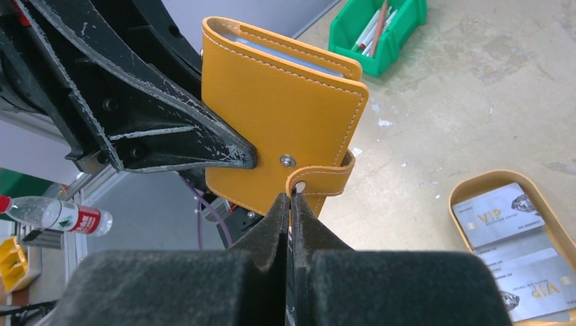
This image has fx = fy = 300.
Is the point at (313,246) at a shallower depth than the point at (486,176)? True or false?

True

Estimate the true distance between the point at (486,176) and the point at (312,17).

Around 22.0 in, point to point.

Could you tell me how far apart the point at (241,210) and the point at (73,166) really are?

Around 25.4 in.

Depth reading at the point at (73,166)?

The camera is 34.7 in from the point at (73,166).

how far away is the point at (303,37) from the camera in this shot

Roughly 27.1 in.

Estimate the camera's range to the point at (241,210).

It's 22.9 in away.

Is the point at (43,50) in front of the point at (312,17), as seen from the camera? True or false?

True

